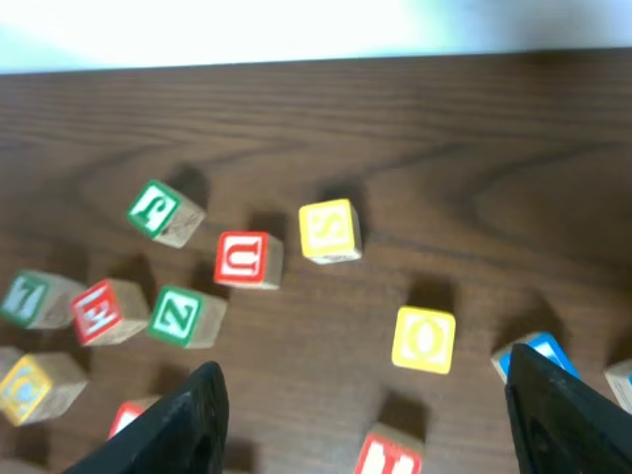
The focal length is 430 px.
If the camera image is displayed rotated a half-turn, which side, left or right, would the yellow block at (23, 389) be on relative to the yellow cube at (424, 340)?
Answer: right
Suppose a sheet of paper hides the photo's left half. Would most of the yellow cube at (424, 340) be hidden?
Answer: no
If a pan meant to centre the yellow block at (23, 389) went the right way but far too far, which edge of the view would the yellow block at (23, 389) drift toward, left or right?
Answer: right
